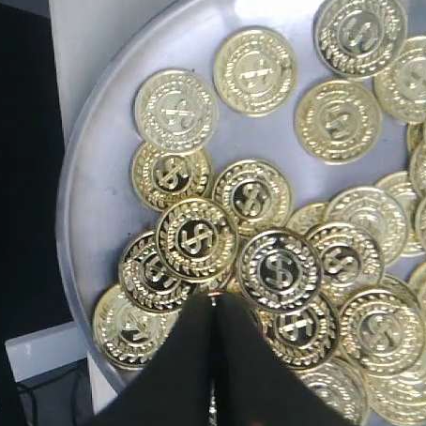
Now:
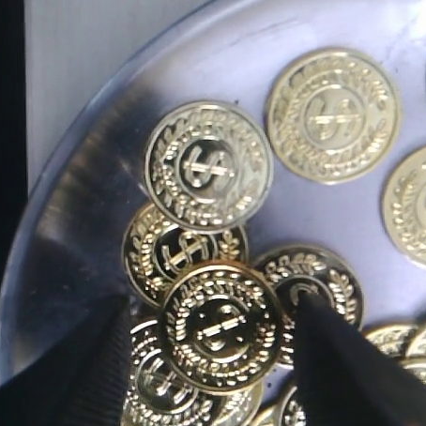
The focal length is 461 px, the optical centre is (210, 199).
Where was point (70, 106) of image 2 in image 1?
[85, 86]
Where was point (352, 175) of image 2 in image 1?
[273, 108]
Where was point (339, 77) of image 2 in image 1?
[255, 46]
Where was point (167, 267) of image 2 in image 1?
[161, 184]
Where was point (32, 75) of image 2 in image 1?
[58, 69]
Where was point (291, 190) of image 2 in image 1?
[235, 123]
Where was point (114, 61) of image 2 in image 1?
[110, 54]
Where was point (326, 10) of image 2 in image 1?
[240, 5]
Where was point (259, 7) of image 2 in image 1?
[198, 7]
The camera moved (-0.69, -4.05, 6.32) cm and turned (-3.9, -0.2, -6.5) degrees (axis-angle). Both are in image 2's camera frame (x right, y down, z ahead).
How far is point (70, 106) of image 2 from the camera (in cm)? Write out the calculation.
In image 1: (85, 86)
Lens distortion: small
Corrected for the turn = (85, 86) rotated by (3.9, 0.2, 6.5) degrees = (100, 39)
Parallax in y = 39 − 106 = -67 px
Pixels from centre = 39 − 199 = -160 px
Depth = (focal length × move down − pixels from centre × move ahead) / parallax = (461 × (-4.05) − (-160) × 6.32) / (-67) = (-1867.05 − (-1011.2)) / (-67) = -855.85 / (-67) = 12.8 cm
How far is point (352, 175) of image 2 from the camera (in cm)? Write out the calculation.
In image 1: (273, 108)
Lens distortion: small
Corrected for the turn = (273, 108) rotated by (3.9, 0.2, 6.5) degrees = (287, 83)
Parallax in y = 83 − 175 = -92 px
Pixels from centre = 83 − 199 = -116 px
Depth = (focal length × move down − pixels from centre × move ahead) / parallax = (461 × (-4.05) − (-116) × 6.32) / (-92) = (-1867.05 − (-733.12)) / (-92) = -1133.93 / (-92) = 12.3 cm
